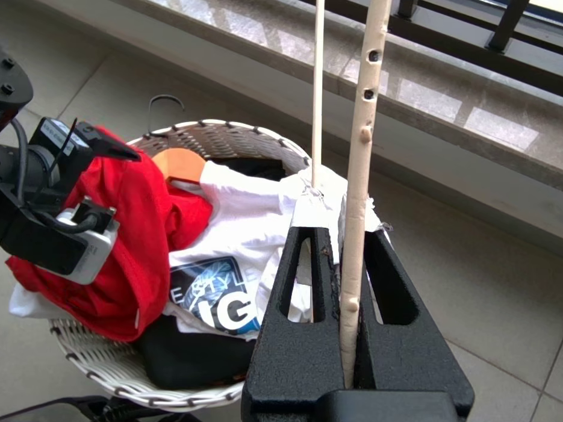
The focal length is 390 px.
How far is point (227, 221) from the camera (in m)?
0.47
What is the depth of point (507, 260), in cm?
72.8
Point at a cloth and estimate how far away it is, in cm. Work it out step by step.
Location: (191, 360)
Edge pixels: (180, 388), (197, 333)
Apparent size = sqrt((197 - 180)^2 + (388 - 333)^2) = 58 px
Real size: about 6.2 cm
Distance = focal length * real size / apparent size = 390 * 6.2 / 58 = 41.7 cm
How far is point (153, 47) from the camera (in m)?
0.85
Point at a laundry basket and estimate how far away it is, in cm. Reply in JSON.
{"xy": [218, 139], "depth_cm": 52.7}
